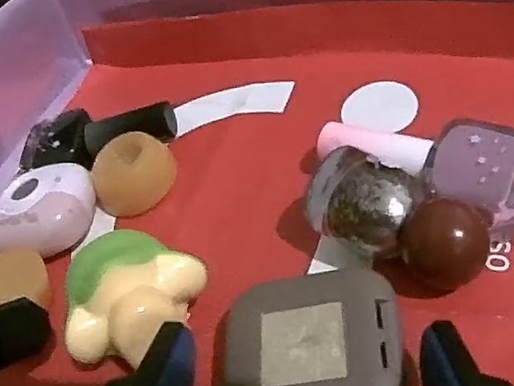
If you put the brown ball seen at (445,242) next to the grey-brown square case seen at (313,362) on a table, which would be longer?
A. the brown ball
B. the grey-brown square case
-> B.
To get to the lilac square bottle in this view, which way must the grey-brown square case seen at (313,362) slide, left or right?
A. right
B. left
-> A.
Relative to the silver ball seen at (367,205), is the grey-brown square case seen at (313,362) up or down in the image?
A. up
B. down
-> B.
